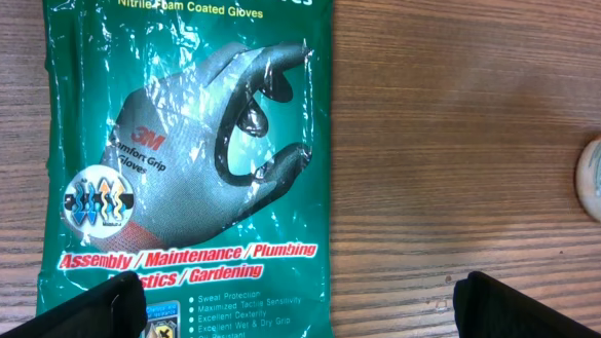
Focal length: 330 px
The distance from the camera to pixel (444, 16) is 20.5 centimeters.
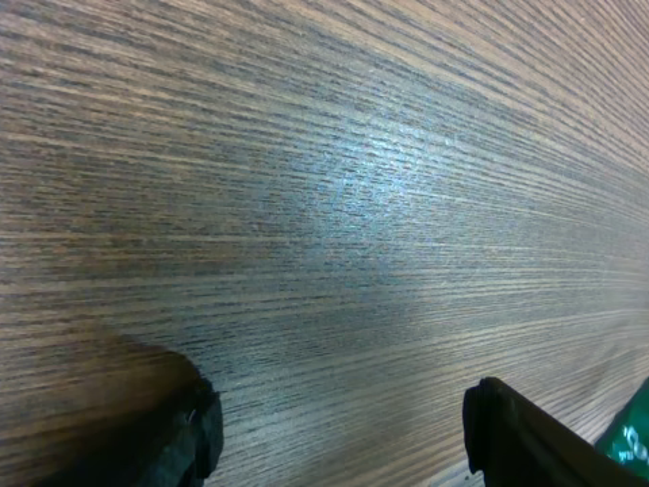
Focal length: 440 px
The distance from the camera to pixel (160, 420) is 7.4 centimeters.
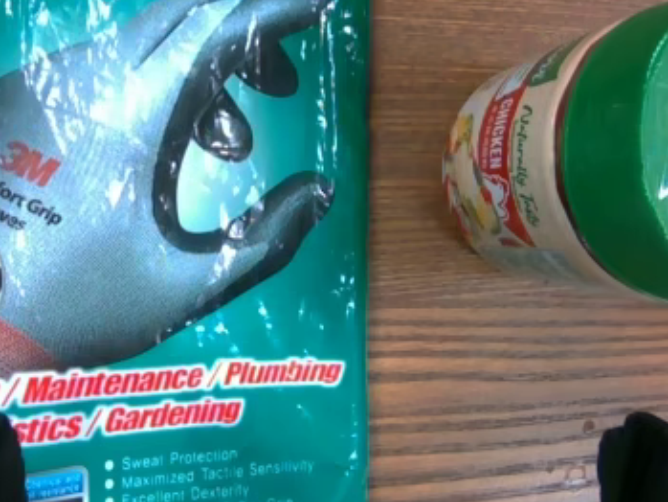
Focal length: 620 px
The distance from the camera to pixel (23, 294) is 14.8 centimeters.
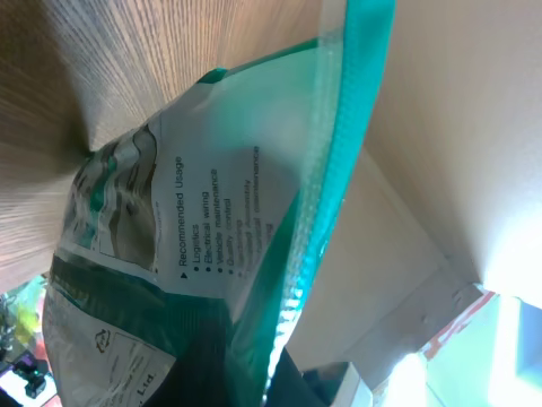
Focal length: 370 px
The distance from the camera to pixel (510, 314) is 236.7 centimeters.
